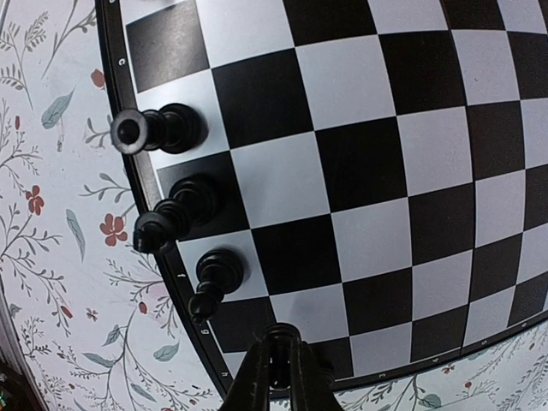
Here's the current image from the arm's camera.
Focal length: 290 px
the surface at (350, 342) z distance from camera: 5 in.
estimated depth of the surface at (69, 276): 6 in.
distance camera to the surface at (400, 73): 4 in.
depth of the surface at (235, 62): 4 in.
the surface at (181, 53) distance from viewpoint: 4 in.
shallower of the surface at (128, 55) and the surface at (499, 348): The surface at (128, 55).
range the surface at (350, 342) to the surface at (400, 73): 5 in.
